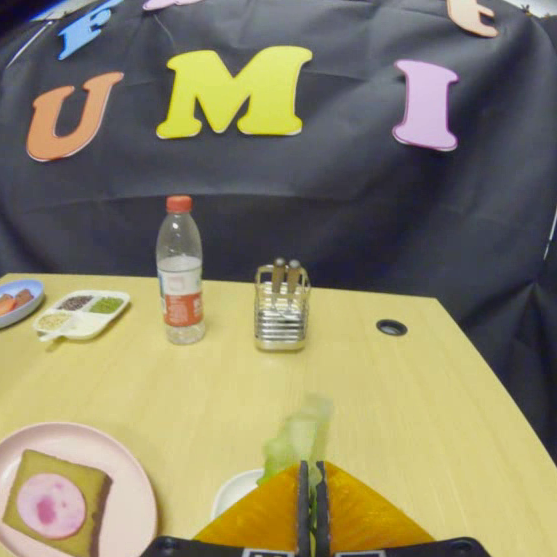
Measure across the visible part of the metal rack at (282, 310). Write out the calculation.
True size ≈ 7.6 cm
Edges: (255, 304), (308, 306)
Size in the image = √((308 - 255)² + (306 - 304)²) = 53 px
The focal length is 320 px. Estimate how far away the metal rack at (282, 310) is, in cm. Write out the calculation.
Depth = focal length · true size / size in the image = 320 · 7.6 / 53 = 45.9 cm
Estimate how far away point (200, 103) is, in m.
0.55
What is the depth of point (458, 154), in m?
0.66
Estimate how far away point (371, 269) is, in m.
0.83
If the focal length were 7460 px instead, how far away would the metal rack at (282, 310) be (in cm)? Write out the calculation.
Depth = focal length · true size / size in the image = 7460 · 7.6 / 53 = 1069.7 cm
